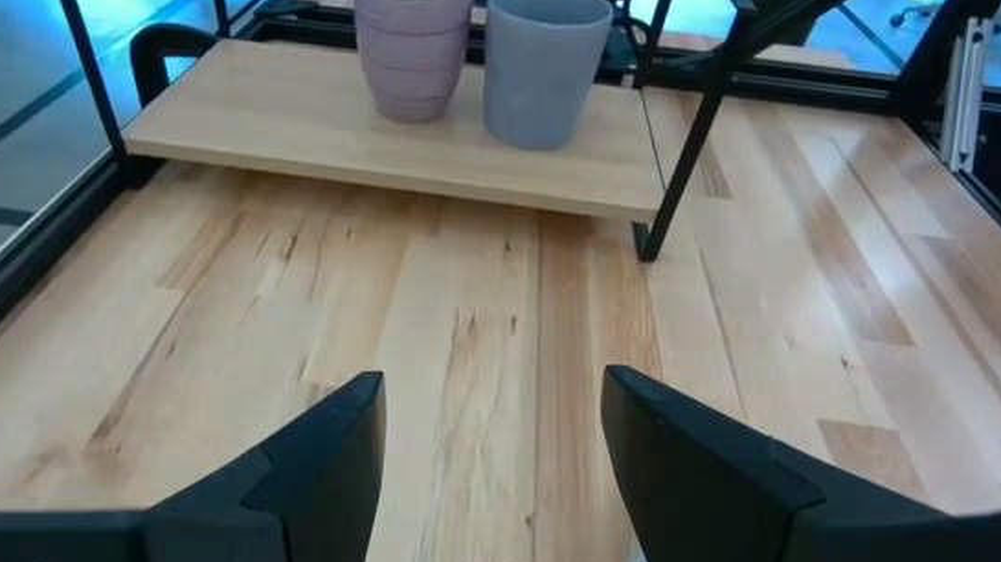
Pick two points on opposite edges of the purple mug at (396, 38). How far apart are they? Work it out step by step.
Real span: about 7.7 cm
Edge pixels: (357, 38), (465, 38)
Apparent span = 465 - 357 = 108 px
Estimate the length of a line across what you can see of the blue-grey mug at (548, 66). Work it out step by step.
Real span: about 7.7 cm
Edge pixels: (485, 62), (595, 70)
Apparent span = sqrt((595 - 485)^2 + (70 - 62)^2) = 110 px
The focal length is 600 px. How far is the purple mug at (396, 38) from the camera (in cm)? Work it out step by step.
Distance = focal length * real span / apparent span = 600 * 7.7 / 108 = 42.8 cm
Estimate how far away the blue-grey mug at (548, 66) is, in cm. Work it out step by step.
Distance = focal length * real span / apparent span = 600 * 7.7 / 110 = 42.0 cm
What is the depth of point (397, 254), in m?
0.43
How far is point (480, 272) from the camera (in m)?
0.42
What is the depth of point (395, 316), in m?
0.38
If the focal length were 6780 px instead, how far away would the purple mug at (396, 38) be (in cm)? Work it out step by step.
Distance = focal length * real span / apparent span = 6780 * 7.7 / 108 = 483.4 cm
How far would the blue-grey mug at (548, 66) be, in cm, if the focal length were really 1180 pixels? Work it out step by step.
Distance = focal length * real span / apparent span = 1180 * 7.7 / 110 = 82.6 cm
